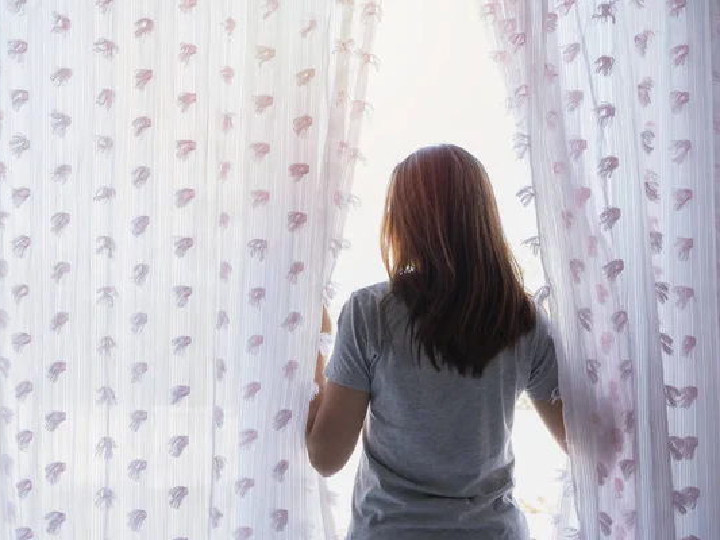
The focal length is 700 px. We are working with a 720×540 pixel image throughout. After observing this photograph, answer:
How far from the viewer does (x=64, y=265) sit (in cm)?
130

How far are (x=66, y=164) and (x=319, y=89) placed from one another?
50cm

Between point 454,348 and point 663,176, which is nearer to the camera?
point 454,348

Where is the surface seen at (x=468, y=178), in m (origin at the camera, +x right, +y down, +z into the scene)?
(0.18, -0.15, 1.16)

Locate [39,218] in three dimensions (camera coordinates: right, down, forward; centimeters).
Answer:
(-60, -10, 131)

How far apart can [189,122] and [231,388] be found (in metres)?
0.50

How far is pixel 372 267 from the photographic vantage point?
5.12 feet

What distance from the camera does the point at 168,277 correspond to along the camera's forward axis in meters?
1.29

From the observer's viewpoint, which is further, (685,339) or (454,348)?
(685,339)

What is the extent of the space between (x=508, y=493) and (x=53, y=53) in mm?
1151

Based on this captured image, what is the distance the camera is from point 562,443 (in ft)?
4.26

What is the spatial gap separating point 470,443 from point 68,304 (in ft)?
2.55

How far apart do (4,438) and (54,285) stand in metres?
0.30

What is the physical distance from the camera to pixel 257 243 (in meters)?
1.27

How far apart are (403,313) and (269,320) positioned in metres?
0.27

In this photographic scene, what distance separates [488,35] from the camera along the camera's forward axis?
4.28ft

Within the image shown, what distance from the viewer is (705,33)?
131cm

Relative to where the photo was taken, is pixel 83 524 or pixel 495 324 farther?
pixel 83 524

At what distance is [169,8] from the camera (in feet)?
4.29

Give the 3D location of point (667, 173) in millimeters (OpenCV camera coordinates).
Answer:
(565, -177, 1296)

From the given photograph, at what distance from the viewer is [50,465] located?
1.30m
